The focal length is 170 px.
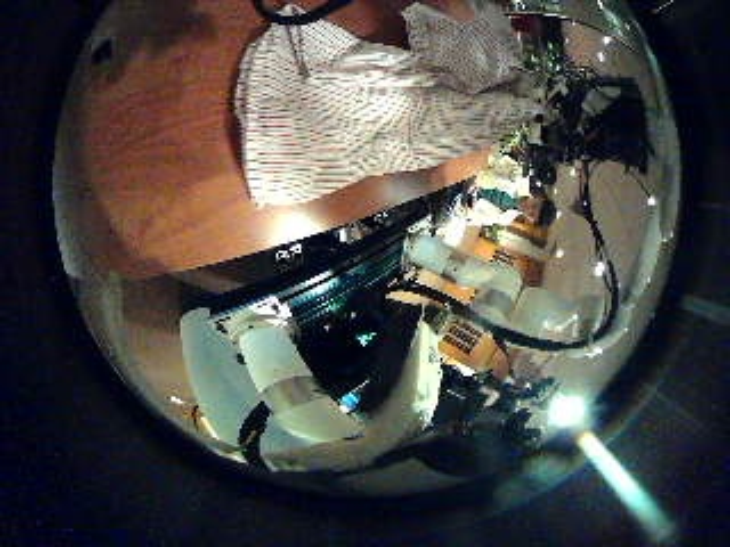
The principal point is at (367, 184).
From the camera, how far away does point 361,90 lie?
0.551 ft

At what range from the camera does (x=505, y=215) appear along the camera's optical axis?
1.03 meters

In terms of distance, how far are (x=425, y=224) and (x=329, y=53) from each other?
0.49 m

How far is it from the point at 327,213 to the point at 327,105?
0.397ft

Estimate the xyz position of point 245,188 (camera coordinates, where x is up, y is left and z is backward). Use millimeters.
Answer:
(-3, 111, -136)

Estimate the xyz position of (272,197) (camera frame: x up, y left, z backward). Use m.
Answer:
(-0.011, 0.082, -0.137)

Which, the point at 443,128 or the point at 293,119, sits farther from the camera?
the point at 443,128

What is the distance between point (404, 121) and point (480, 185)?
1089mm

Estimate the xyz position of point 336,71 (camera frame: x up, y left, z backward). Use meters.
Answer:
(0.105, 0.029, -0.141)

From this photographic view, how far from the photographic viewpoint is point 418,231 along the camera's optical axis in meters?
0.48

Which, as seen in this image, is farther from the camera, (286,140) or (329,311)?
(329,311)

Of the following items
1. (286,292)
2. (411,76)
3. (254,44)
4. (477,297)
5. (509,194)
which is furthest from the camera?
(509,194)

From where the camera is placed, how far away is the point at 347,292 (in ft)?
1.17

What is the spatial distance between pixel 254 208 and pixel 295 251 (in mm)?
182

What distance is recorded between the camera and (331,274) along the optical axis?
31.7 centimetres

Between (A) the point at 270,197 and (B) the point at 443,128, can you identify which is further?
(B) the point at 443,128

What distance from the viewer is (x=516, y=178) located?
36.19 inches

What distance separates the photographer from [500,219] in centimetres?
104.7

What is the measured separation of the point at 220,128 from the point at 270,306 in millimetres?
272

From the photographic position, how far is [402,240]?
449mm

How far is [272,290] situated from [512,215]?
144.3 centimetres

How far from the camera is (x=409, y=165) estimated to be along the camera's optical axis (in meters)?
0.22

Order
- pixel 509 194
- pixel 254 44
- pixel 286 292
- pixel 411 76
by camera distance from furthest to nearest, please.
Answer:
pixel 509 194, pixel 286 292, pixel 411 76, pixel 254 44
